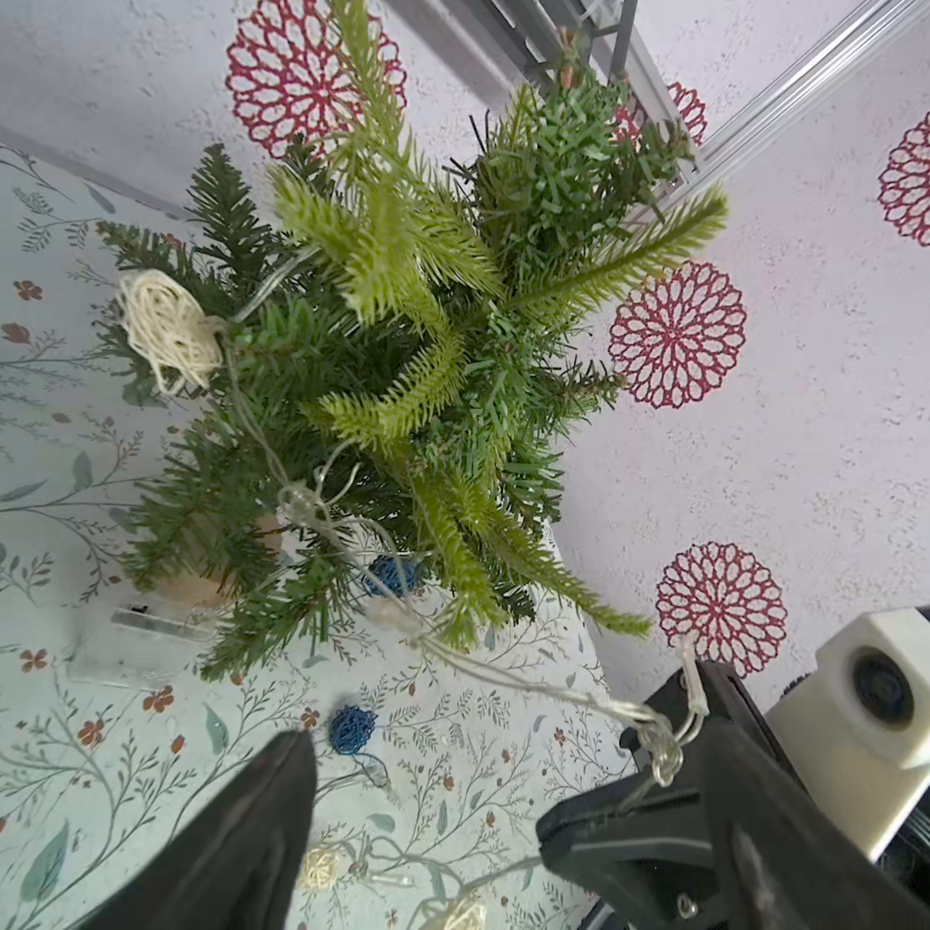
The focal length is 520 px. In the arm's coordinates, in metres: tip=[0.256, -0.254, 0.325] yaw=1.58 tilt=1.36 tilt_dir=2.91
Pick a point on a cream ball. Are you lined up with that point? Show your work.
Cream ball: at (167, 331)
Where the gripper would land if it went straight down: (19, 915)
Error right in the image ≈ -0.086 m, after correcting for the viewing angle (in raw pixels, the point is right of the landing spot)
Error up in the image ≈ 0.128 m
Image right, in the arm's axes = (cos(yaw), sin(yaw)) = (cos(1.58), sin(1.58)) = (-0.009, 1.000)
Image up, in the arm's axes = (-sin(yaw), cos(yaw)) = (-1.000, -0.009)
Move = error right × image right + error up × image up = -0.086 × (-0.009, 1.000) + 0.128 × (-1.000, -0.009) = (-0.127, -0.087) m
Target = tip + move = (0.256, -0.254) + (-0.127, -0.087) = (0.129, -0.341) m
Distance to move = √((-0.127)² + (-0.087)²) = 0.154 m
Lined up (within 0.02 m)? 0.154 ≥ 0.02, so no
